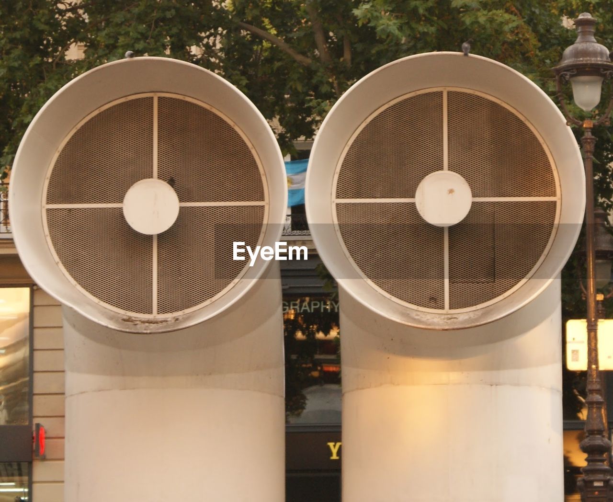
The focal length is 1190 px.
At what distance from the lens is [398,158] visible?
8.75m

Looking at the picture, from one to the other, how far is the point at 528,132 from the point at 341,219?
59.6 inches

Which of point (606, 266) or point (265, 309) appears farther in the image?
point (606, 266)

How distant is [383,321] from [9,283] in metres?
10.9

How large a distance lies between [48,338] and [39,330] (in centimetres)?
18

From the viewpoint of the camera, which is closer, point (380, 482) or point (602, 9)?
point (380, 482)

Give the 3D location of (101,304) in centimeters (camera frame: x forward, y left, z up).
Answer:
(867, 149, -39)

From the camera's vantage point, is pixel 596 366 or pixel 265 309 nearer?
pixel 265 309

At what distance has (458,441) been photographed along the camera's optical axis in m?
8.51

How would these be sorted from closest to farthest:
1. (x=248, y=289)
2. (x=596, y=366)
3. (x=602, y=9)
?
(x=248, y=289)
(x=596, y=366)
(x=602, y=9)

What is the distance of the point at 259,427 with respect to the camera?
895cm

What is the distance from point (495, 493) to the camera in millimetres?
8508

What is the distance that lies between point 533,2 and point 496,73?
5.93 metres

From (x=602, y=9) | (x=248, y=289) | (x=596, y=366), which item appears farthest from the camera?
(x=602, y=9)

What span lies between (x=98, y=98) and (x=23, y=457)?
1051 centimetres

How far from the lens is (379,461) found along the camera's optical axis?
8742 millimetres

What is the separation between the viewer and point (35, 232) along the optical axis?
28.1ft

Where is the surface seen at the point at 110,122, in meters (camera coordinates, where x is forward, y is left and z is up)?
(8.84, 1.45, 0.95)

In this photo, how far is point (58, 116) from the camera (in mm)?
8602

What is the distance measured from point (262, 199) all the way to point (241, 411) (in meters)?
1.58

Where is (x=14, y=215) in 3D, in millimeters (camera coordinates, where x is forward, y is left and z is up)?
(8359, 2051, 250)

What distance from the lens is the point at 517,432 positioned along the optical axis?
8594 millimetres

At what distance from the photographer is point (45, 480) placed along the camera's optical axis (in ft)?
58.7
